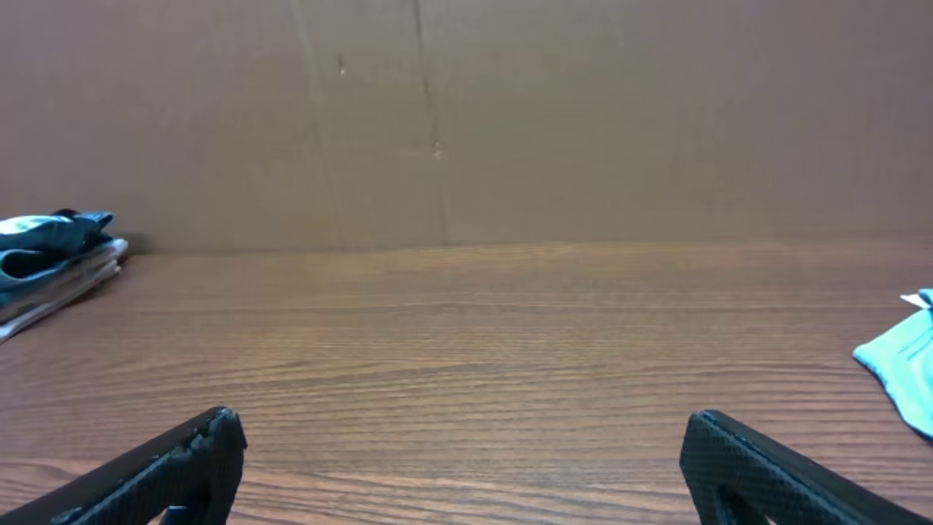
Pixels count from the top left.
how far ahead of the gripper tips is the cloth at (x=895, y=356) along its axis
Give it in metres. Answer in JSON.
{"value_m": 0.223}
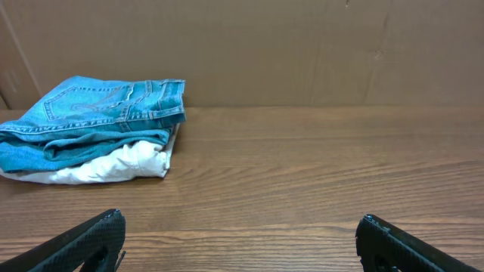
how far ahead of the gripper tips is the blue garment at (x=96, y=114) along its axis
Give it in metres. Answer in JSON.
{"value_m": 0.292}
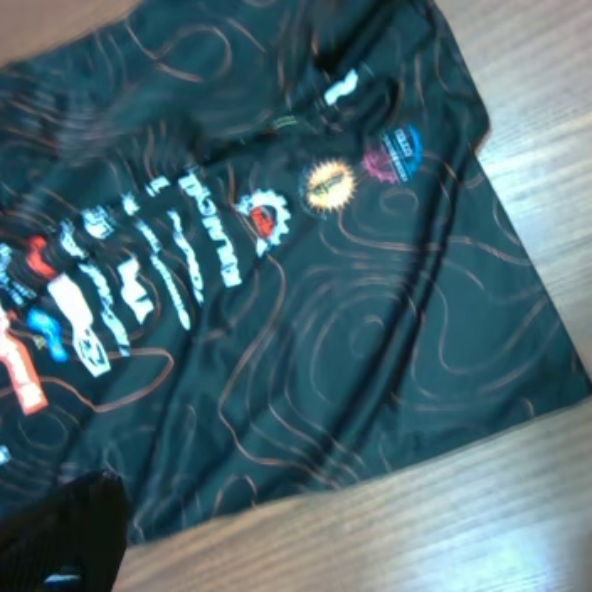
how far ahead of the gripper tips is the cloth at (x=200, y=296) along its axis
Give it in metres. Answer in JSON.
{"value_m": 0.299}
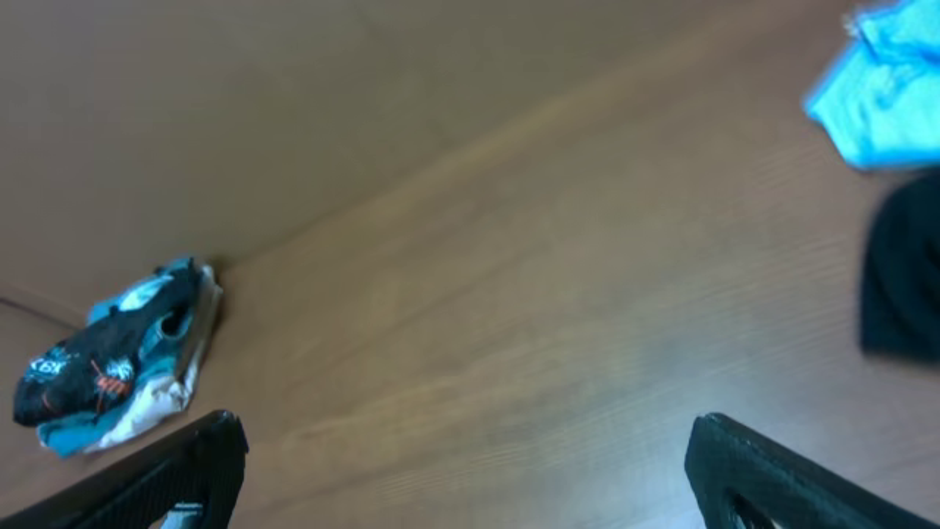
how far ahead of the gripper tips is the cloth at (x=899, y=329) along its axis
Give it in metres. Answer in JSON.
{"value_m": 0.197}
